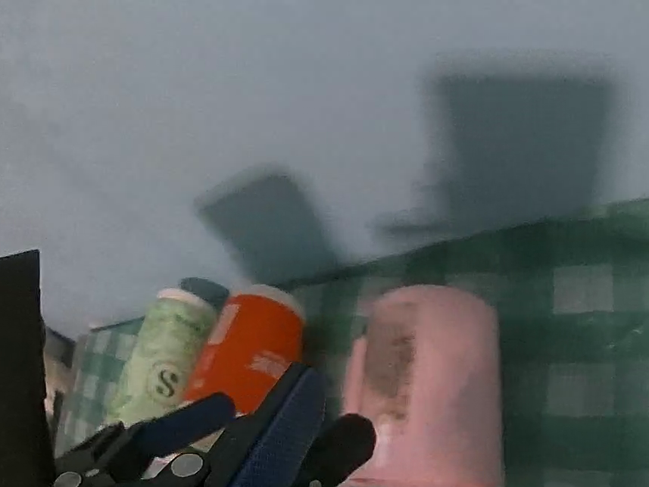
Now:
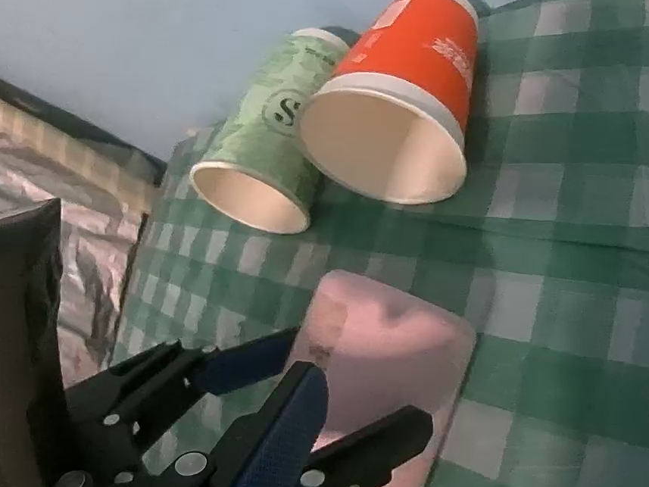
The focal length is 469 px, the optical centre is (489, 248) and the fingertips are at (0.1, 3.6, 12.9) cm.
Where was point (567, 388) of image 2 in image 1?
out of view
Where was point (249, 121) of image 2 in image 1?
[137, 394]
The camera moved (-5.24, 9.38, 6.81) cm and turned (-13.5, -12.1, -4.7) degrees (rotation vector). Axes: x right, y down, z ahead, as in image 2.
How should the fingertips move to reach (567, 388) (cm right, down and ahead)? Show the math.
In image 1: out of view, so can't triangulate
Estimated depth ≈ 18.2 cm
Right of the camera ≈ 3.2 cm
Down from the camera ≈ 5.7 cm
From the fingertips = (right, down, depth) − fingertips = (3.2, 5.7, 18.2) − (0.1, 3.6, 12.9) = (3.1, 2.1, 5.3) cm
If I closed now, would that point be between the fingertips? no
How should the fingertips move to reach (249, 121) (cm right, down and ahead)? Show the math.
In image 1: (137, 394)
Lens distortion: too large to triangulate
Estimated depth ≈ 24.9 cm
Right of the camera ≈ -14.5 cm
Down from the camera ≈ -7.7 cm
From the fingertips = (right, down, depth) − fingertips = (-14.5, -7.7, 24.9) − (0.1, 3.6, 12.9) = (-14.6, -11.3, 12.0) cm
If I closed now, would that point be between the fingertips? no
